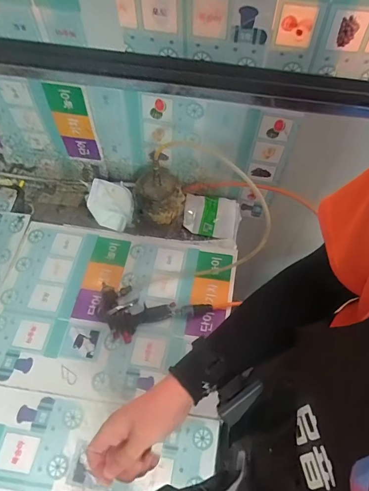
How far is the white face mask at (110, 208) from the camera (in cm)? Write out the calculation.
Edge pixels: (110, 181), (110, 229)
True size ≈ 12.6 cm
Size in pixels = 229 − 181 = 48 px
Focal length ≈ 370 px
Distance = focal length × true size ÷ size in pixels = 370 × 12.6 ÷ 48 = 97.1 cm
